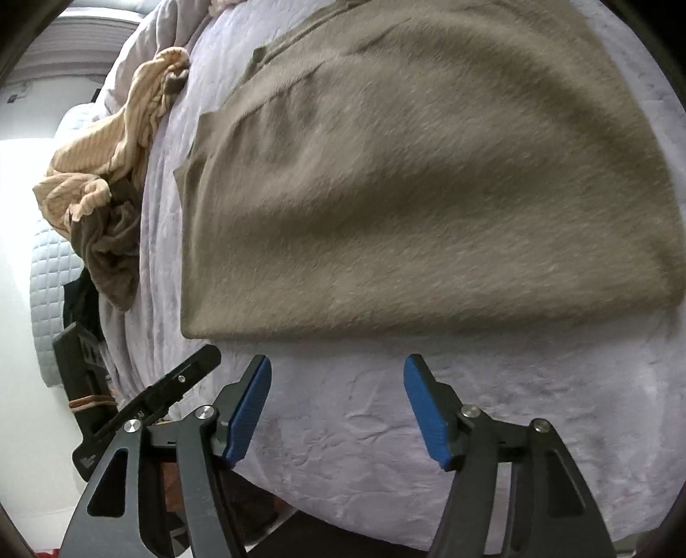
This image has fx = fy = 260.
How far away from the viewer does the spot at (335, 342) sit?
163 mm
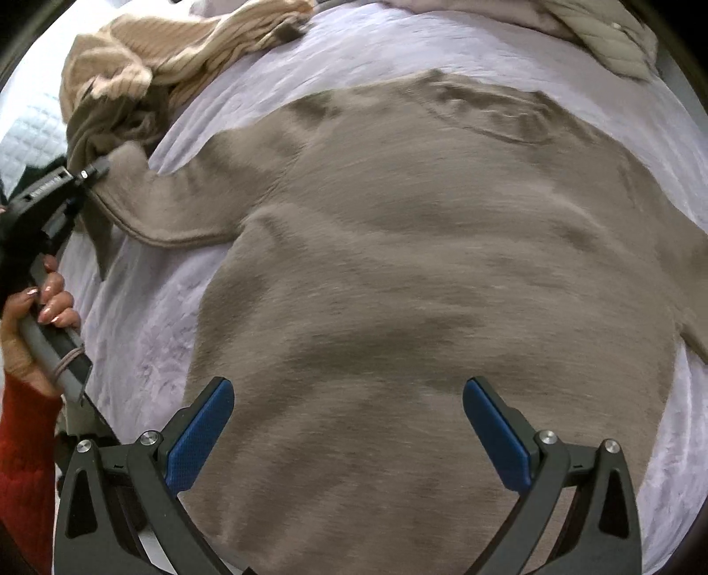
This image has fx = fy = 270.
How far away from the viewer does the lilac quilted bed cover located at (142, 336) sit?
200 mm
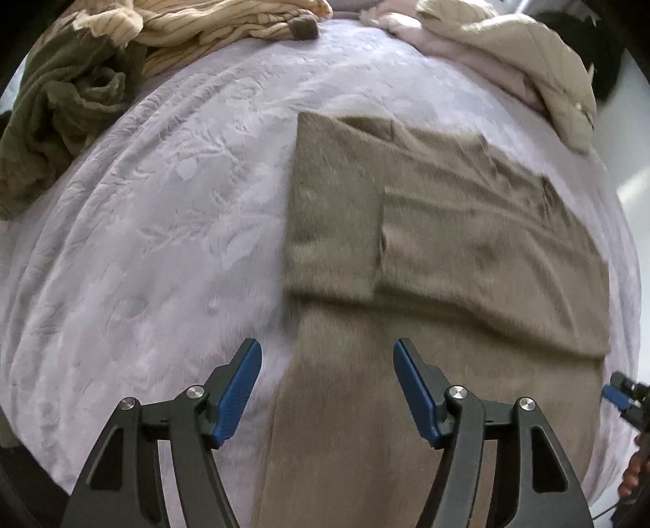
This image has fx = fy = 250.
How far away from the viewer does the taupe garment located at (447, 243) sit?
159 mm
